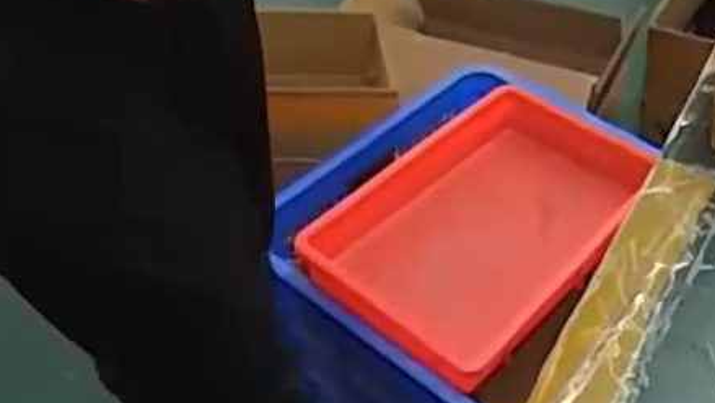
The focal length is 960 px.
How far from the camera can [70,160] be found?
22.05 inches

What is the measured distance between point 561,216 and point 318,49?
46.4 cm

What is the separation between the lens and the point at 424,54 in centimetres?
136.3

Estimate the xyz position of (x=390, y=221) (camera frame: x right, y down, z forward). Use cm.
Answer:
(3.6, 2.1, 103.2)

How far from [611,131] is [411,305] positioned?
1.101ft

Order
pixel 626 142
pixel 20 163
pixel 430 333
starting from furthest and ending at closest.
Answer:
pixel 626 142 > pixel 430 333 > pixel 20 163

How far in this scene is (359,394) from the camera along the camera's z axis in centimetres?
99.8

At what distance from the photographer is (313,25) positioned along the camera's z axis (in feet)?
4.19

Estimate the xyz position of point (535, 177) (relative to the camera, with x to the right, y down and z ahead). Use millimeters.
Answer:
(199, -27, 1059)

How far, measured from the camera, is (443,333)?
0.90 metres

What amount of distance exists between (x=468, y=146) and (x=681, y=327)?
67.7 centimetres

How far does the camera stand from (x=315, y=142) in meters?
1.22

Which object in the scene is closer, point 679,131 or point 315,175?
point 679,131

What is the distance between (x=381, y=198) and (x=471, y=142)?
0.466 feet

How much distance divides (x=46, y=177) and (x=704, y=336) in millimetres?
364

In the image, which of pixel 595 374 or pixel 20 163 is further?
pixel 20 163

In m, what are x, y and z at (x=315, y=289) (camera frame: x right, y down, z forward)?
(-0.040, 0.088, 0.975)

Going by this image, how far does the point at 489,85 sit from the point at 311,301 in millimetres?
353

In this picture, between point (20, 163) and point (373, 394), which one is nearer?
point (20, 163)

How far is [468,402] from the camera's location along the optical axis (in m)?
0.86

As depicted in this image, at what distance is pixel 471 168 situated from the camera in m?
1.07

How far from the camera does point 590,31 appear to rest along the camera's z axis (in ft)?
4.38

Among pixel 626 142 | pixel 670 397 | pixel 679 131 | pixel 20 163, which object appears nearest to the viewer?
pixel 670 397
